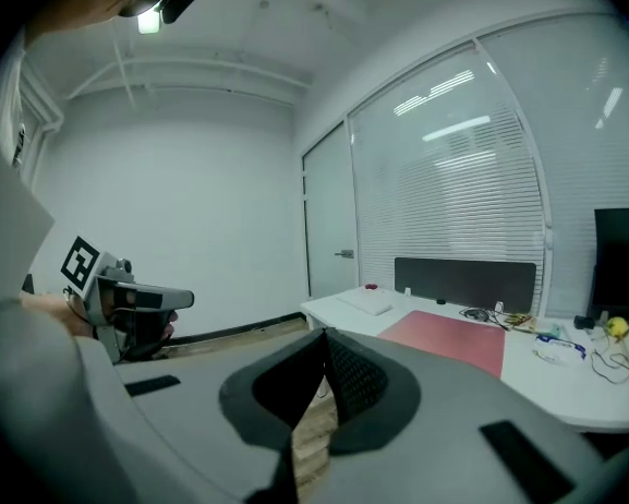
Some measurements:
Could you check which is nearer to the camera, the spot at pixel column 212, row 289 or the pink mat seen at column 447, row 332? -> the pink mat seen at column 447, row 332
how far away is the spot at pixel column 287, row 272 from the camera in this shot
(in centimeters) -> 217 cm
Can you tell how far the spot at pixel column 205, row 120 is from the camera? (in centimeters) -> 156 cm
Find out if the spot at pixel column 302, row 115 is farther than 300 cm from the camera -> no
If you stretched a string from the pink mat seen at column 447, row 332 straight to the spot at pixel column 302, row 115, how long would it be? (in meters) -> 2.75 m
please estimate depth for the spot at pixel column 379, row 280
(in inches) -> 46 in
